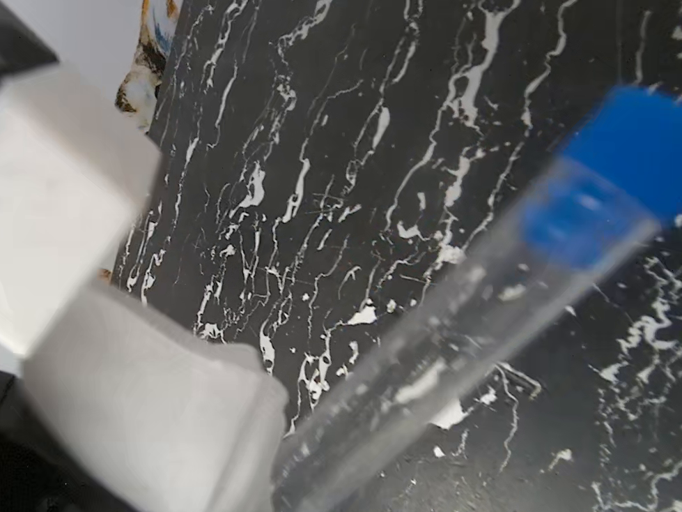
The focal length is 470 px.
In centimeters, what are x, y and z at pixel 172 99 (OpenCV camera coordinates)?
(-20.4, -17.8, 54.4)

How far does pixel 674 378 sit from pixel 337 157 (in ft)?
0.750

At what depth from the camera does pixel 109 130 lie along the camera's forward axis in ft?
0.188

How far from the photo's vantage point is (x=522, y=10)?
323 mm

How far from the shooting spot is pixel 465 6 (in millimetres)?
343

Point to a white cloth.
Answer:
[147, 420]

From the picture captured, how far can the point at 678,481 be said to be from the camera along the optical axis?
25.5 centimetres

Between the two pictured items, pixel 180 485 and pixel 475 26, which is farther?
pixel 475 26

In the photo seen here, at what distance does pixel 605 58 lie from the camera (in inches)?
11.66

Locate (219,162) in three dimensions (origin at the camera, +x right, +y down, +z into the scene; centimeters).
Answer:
(-12.6, -9.0, 47.4)

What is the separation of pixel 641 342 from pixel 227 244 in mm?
309

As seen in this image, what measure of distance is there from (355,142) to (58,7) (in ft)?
1.298

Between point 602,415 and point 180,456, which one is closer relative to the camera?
point 180,456

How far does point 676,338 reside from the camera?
0.263 meters

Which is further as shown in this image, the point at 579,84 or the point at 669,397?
the point at 579,84

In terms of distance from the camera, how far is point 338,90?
0.394 m

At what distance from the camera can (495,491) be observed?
0.962 ft

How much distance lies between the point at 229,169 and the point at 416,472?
299 mm
